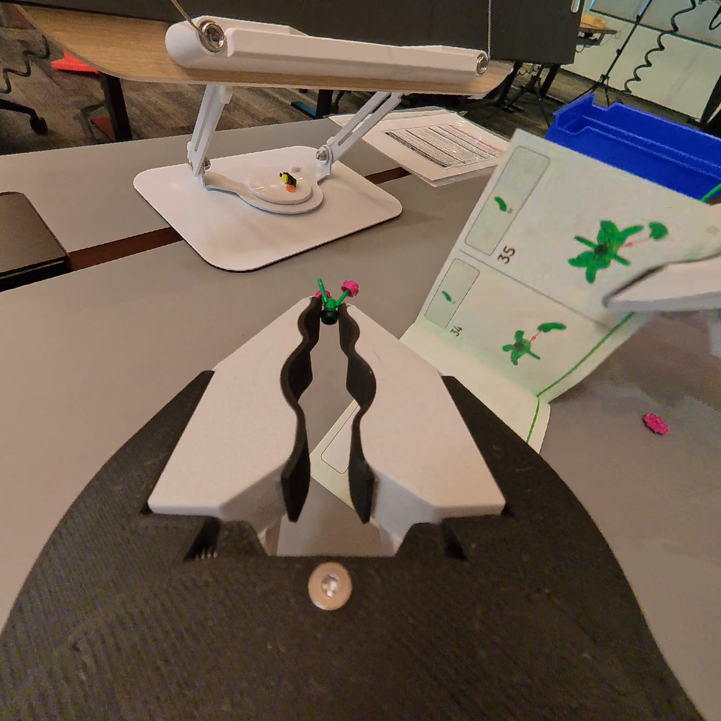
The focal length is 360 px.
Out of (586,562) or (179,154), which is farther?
(179,154)

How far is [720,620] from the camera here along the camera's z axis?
0.195m

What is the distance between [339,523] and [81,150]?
405mm

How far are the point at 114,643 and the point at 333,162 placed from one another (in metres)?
0.411

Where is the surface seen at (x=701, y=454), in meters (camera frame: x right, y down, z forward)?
(0.223, 0.060, 0.261)

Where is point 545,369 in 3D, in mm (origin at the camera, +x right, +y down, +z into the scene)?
(114, 4, 237)

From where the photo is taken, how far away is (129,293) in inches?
8.94

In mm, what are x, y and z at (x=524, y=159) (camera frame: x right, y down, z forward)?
(81, -102, 182)

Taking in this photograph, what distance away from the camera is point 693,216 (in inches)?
6.38

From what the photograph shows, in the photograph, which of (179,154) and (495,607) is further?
(179,154)

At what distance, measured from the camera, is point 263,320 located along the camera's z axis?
0.791 ft

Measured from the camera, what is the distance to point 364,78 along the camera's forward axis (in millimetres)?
213

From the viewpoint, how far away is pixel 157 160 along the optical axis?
334 millimetres

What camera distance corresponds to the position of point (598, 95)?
165.61 inches

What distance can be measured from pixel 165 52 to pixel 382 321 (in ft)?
0.638

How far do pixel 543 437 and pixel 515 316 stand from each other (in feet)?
0.248

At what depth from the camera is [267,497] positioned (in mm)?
68

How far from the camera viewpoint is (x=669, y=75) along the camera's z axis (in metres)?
4.609

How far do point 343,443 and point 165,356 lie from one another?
0.379 ft

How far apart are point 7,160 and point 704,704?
0.560 metres
